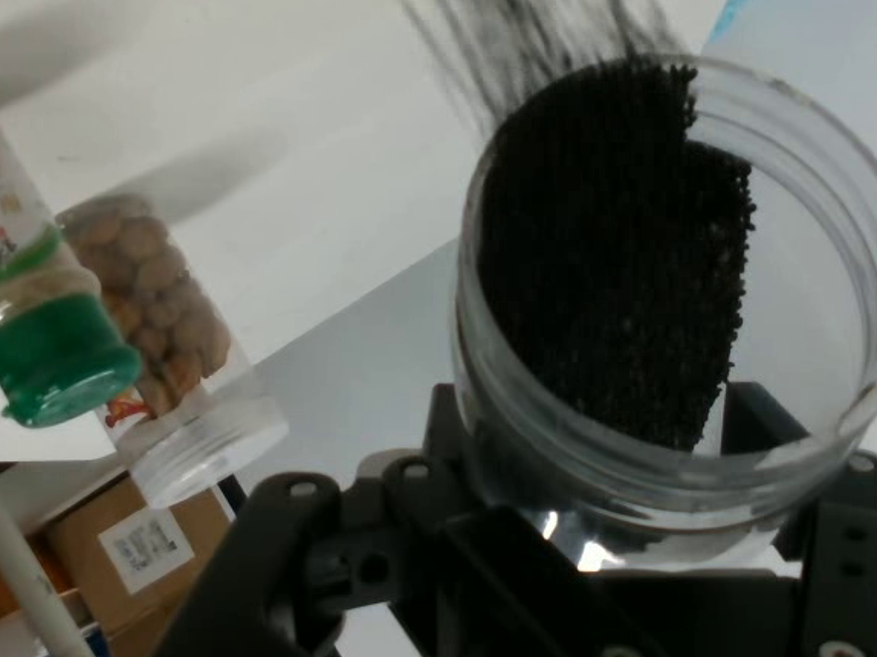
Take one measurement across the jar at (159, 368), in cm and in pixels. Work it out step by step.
Actual span ~ 12.7 cm
Edge pixels: (63, 212), (225, 475)
Span in the image = sqrt((225 - 63)**2 + (475 - 212)**2) = 309 px
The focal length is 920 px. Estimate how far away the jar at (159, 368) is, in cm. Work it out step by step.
Depth = focal length * actual span / span in the image = 920 * 12.7 / 309 = 37.8 cm
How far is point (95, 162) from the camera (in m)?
0.359
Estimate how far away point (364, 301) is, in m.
1.151
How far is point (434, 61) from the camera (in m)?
0.457
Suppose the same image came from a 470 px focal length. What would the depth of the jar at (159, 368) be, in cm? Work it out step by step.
Depth = focal length * actual span / span in the image = 470 * 12.7 / 309 = 19.3 cm
